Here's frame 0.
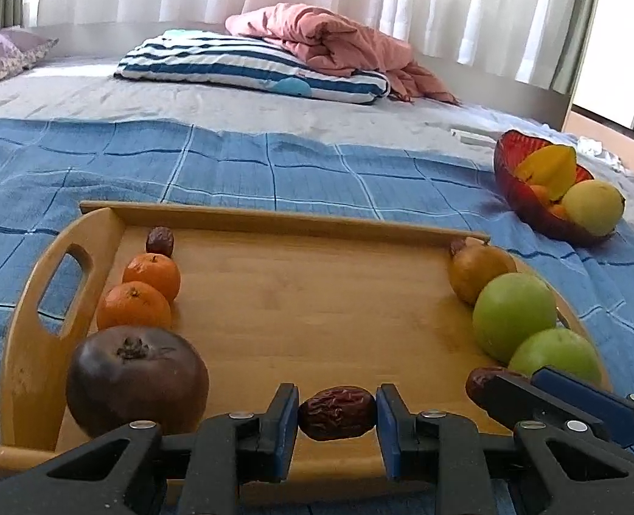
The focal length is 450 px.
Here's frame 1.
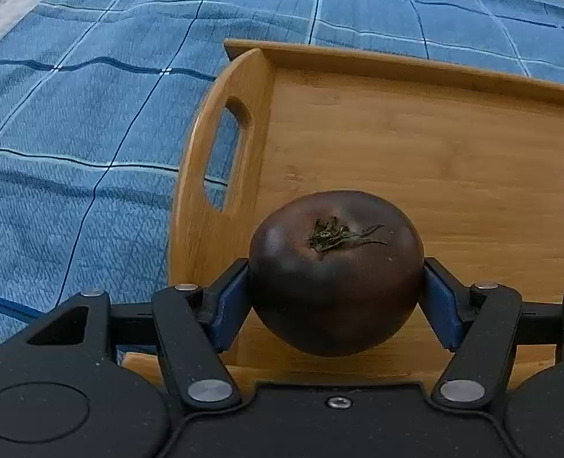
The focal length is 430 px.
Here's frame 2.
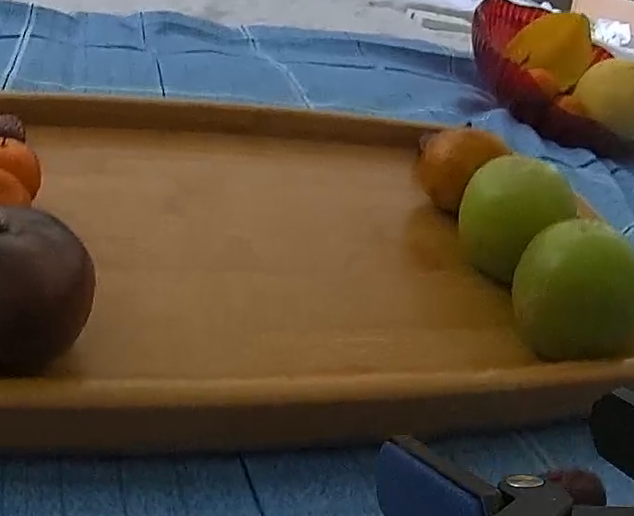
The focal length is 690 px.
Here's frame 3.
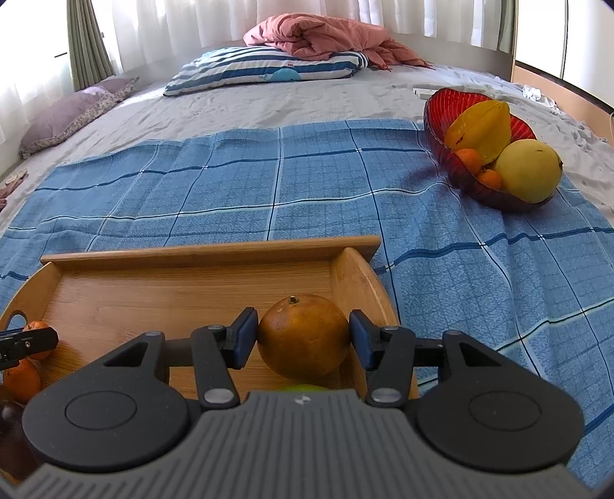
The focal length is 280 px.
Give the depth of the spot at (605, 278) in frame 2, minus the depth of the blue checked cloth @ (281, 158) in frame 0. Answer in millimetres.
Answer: -313 millimetres.
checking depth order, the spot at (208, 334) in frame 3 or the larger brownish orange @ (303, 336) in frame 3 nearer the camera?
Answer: The spot at (208, 334) in frame 3.
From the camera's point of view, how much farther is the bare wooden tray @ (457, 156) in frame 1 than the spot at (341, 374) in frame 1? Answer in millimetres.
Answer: 91 millimetres.
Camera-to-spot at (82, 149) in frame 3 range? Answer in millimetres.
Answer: 598 millimetres.
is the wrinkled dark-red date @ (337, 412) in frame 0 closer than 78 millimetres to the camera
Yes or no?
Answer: No.
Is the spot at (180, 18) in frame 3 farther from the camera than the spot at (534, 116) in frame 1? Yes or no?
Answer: Yes.
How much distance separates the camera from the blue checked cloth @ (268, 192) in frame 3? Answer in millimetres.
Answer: 321 millimetres.
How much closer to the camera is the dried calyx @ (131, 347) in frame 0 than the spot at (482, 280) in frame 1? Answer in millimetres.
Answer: 31 millimetres.
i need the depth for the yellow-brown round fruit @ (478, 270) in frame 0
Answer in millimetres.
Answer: 316 millimetres.
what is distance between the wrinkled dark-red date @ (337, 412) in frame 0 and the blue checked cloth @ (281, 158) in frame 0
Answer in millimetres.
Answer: 467 millimetres.
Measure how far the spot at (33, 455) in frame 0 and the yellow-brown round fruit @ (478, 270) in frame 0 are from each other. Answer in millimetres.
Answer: 298 millimetres.
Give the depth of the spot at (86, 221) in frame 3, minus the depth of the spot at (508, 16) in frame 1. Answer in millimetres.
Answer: -138 millimetres.
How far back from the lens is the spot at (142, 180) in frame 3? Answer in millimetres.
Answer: 361 millimetres.
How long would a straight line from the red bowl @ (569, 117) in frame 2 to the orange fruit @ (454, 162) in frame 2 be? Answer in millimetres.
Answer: 286 millimetres.
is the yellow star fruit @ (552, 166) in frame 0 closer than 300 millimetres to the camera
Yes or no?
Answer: No.
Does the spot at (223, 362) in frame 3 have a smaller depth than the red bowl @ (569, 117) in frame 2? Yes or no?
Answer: Yes.
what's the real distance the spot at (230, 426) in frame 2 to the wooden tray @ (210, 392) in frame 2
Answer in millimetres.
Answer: 13 millimetres.
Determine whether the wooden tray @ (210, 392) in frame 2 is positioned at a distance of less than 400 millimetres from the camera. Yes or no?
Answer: Yes.
